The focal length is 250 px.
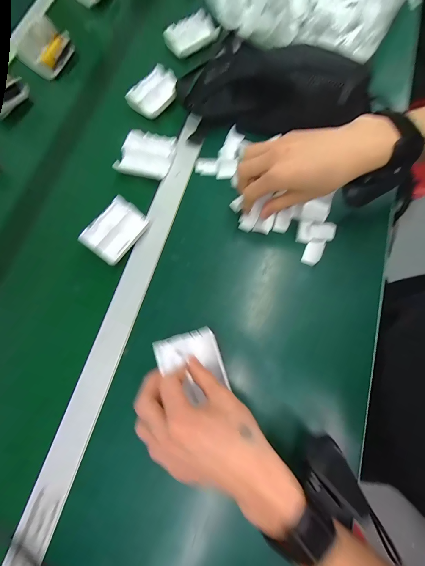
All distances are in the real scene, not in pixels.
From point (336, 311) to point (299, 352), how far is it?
0.089 metres

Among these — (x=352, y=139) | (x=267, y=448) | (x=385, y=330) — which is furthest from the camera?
(x=385, y=330)

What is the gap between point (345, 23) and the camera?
1.187ft

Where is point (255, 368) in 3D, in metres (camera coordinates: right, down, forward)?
(0.069, 0.140, 0.402)

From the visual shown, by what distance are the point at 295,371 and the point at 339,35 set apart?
1.696 feet

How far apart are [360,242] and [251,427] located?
0.300m

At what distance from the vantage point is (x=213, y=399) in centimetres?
23.6

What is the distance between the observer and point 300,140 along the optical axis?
0.860ft

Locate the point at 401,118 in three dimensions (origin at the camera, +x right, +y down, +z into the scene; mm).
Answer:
(194, -169, 253)

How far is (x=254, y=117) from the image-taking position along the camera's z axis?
1.238ft

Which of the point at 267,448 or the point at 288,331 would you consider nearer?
the point at 267,448

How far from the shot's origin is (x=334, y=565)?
189mm

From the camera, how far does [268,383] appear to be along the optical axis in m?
0.390

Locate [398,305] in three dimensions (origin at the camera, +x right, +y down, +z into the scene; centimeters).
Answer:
(24.6, 3.0, 32.6)

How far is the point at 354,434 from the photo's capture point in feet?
1.085

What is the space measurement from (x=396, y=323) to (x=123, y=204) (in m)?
0.389

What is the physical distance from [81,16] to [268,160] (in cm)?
64.4

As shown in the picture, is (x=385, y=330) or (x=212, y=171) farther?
(x=212, y=171)

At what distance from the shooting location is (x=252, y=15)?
40.0cm

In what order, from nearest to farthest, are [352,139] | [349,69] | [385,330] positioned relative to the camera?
[352,139], [385,330], [349,69]

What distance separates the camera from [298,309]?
1.375ft

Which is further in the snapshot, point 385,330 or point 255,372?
point 255,372

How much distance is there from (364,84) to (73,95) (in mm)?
702
